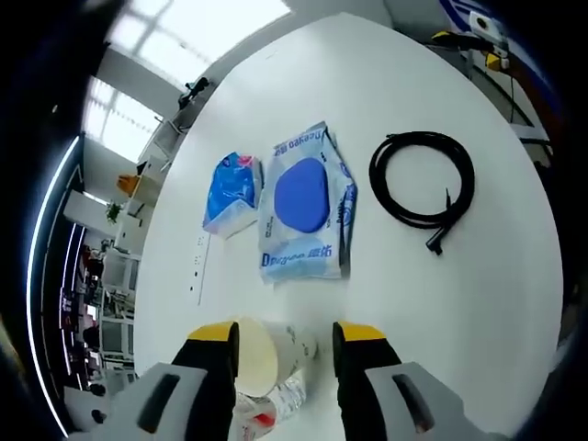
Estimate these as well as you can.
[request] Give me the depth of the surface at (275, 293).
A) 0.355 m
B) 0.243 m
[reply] B) 0.243 m
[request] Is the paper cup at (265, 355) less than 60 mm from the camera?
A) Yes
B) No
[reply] B) No
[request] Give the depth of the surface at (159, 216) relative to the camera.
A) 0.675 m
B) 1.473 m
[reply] A) 0.675 m
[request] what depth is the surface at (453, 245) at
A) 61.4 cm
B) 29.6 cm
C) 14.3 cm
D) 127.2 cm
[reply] C) 14.3 cm
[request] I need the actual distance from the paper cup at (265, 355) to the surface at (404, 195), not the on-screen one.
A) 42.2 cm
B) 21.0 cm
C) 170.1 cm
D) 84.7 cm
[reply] B) 21.0 cm
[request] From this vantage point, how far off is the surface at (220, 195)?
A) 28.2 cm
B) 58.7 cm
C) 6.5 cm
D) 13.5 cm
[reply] A) 28.2 cm
